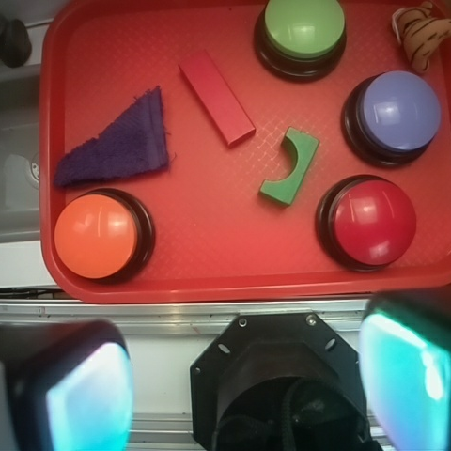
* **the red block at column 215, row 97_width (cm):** 2.9
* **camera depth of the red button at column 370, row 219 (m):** 0.250
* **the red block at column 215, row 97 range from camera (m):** 0.281
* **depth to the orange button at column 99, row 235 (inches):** 9.8
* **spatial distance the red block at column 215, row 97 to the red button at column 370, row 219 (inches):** 6.9
